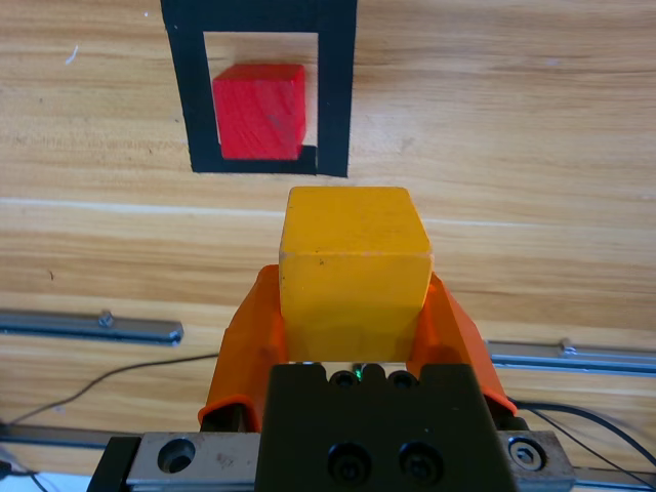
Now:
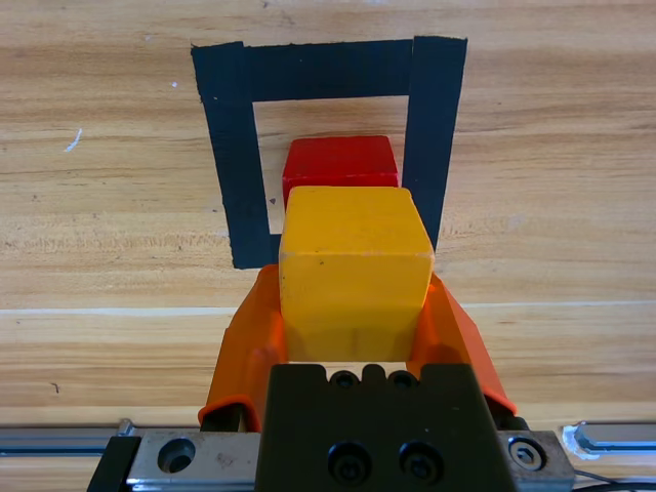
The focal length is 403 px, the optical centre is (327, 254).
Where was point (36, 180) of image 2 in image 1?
[42, 87]
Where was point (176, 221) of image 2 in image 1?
[148, 128]
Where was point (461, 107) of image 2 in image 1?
[357, 44]
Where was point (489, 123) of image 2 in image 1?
[379, 58]
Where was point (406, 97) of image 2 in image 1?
[316, 34]
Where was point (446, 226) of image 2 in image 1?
[354, 144]
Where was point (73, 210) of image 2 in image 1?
[69, 114]
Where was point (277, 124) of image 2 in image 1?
[221, 50]
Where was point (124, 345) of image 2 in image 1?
[106, 238]
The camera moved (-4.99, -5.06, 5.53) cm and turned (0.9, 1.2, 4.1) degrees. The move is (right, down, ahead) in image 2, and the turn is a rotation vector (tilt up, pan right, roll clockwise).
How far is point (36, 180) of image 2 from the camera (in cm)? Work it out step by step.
In image 1: (42, 87)
Lens distortion: small
With the camera's turn undone = (42, 87) rotated by (-0.9, -1.2, -4.1) degrees = (20, 113)
Disparity in y = 113 - 180 = -67 px
Pixels from centre = 113 - 254 = -141 px
Depth = (focal length × move down - pixels from centre × move ahead) / disparity = (403 × (-5.06) - (-141) × 5.53) / (-67) = (-2039.18 - (-779.73)) / (-67) = -1259.45 / (-67) = 18.8 cm
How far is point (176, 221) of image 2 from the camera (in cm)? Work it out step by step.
In image 1: (148, 128)
Lens distortion: small
With the camera's turn undone = (148, 128) rotated by (-0.9, -1.2, -4.1) degrees = (130, 147)
Disparity in y = 147 - 221 = -74 px
Pixels from centre = 147 - 254 = -107 px
Depth = (focal length × move down - pixels from centre × move ahead) / disparity = (403 × (-5.06) - (-107) × 5.53) / (-74) = (-2039.18 - (-591.71)) / (-74) = -1447.47 / (-74) = 19.6 cm
